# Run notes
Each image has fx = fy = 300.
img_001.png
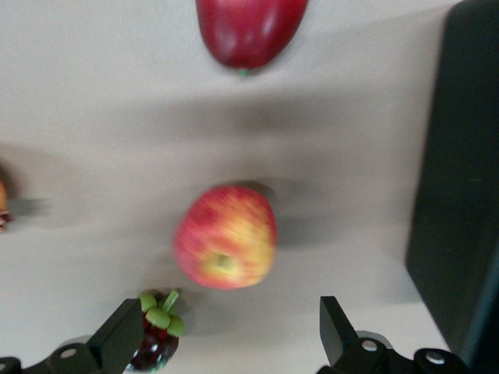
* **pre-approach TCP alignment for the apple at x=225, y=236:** left by 6 millimetres, up by 30 millimetres
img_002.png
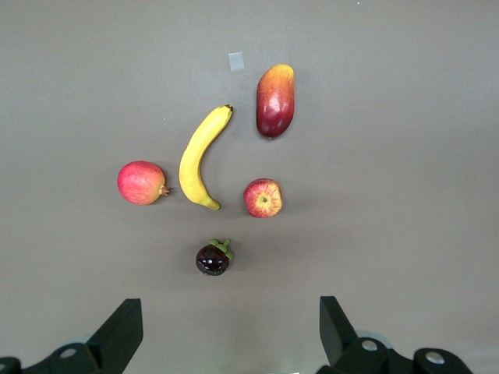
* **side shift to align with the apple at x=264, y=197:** right by 30 millimetres
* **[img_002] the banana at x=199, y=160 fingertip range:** 390 millimetres
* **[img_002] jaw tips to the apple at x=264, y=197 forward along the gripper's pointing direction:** 353 millimetres
